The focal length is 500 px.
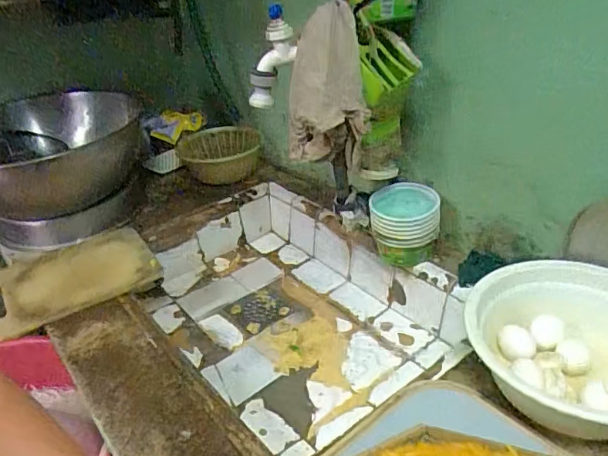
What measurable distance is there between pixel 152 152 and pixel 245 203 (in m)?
0.281

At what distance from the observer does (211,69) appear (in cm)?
109.0

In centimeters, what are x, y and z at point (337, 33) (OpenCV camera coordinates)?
(4.4, -25.5, 65.8)

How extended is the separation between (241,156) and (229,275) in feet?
0.868

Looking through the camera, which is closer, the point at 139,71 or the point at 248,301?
the point at 248,301

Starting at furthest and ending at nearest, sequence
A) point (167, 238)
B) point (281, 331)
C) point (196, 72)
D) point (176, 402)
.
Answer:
point (196, 72), point (167, 238), point (281, 331), point (176, 402)

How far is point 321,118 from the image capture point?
0.665m

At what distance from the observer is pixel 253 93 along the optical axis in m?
0.696

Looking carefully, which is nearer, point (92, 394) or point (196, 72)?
point (92, 394)

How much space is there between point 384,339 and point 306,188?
401 mm

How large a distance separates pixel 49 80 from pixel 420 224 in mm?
795

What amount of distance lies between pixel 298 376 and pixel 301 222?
36.4cm

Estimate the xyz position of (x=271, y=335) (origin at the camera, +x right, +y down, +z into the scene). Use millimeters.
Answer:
(-59, 190, 882)

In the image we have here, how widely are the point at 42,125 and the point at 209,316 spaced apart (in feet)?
1.828

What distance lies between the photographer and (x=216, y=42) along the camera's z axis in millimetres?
1012

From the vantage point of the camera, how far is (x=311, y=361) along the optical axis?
32.54 inches

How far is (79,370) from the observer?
687 millimetres

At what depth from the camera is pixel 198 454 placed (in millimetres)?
574

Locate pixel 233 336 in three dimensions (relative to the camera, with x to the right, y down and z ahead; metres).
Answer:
(-0.127, 0.195, 0.889)

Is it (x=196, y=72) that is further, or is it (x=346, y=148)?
(x=196, y=72)

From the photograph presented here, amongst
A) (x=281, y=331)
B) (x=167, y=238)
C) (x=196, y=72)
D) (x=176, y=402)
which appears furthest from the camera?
(x=196, y=72)

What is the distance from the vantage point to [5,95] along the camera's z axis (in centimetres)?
100.5

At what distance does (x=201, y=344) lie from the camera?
888 mm
